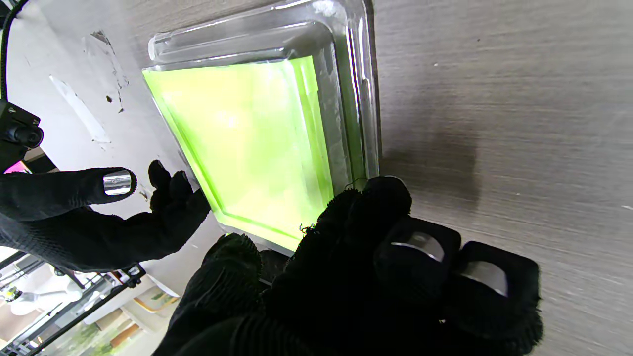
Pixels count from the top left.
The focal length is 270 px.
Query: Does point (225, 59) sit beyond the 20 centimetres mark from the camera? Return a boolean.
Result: False
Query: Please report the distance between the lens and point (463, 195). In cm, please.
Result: 12.2
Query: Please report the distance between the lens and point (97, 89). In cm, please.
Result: 27.9
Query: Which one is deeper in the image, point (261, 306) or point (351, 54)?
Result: point (351, 54)
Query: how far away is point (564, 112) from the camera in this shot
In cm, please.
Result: 8.5
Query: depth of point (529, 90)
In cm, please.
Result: 8.7
